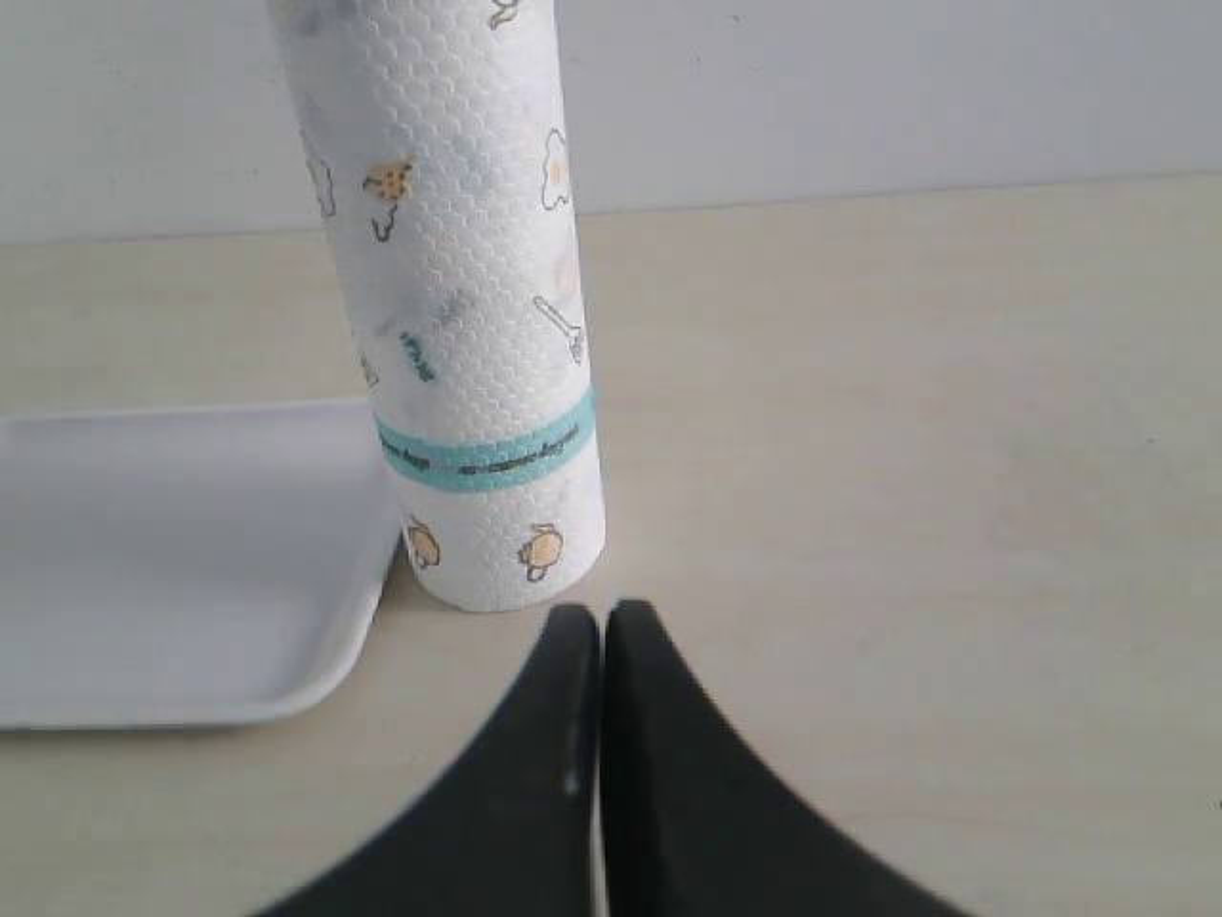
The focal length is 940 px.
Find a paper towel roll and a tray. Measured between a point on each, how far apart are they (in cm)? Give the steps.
Paper towel roll: pixel (430, 106), depth ≈ 25.8 cm
Tray: pixel (197, 554), depth ≈ 40.6 cm
Gap across the image ≈ 19.2 cm
Depth gap = 40.6 - 25.8 = 14.8 cm
Straight-line distance = √(gap across the image² + depth gap²) = √(19.2² + 14.8²) = 24.2 cm
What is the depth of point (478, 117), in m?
0.264
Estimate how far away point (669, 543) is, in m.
0.386
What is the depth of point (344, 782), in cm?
30.9
